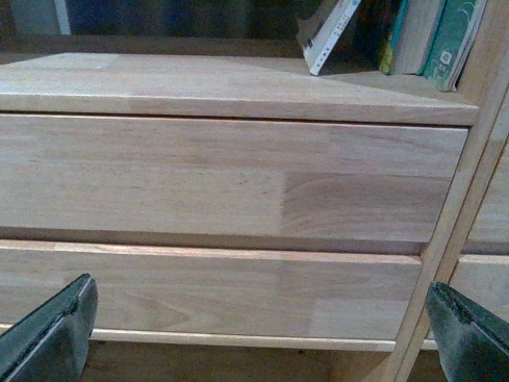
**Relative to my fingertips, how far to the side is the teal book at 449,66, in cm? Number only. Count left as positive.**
-21.4

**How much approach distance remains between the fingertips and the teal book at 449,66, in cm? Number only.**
34.3

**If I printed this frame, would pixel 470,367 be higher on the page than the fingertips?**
no

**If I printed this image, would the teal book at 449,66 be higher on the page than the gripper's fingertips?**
yes

